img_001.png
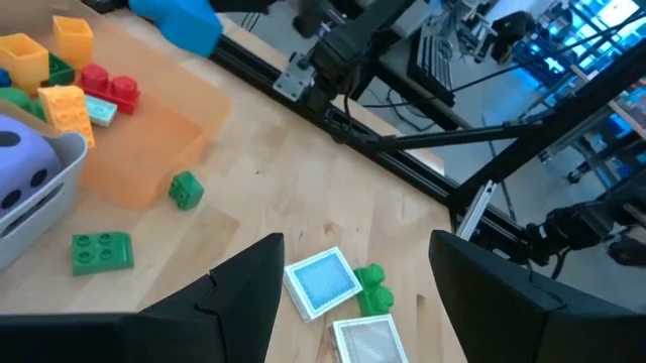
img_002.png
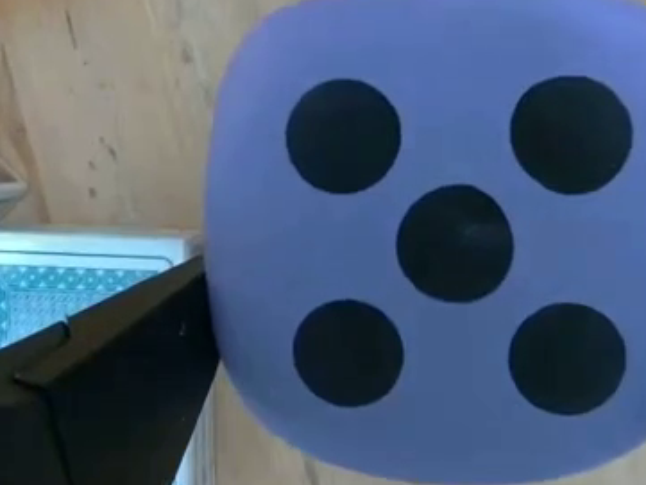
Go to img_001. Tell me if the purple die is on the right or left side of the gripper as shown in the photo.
left
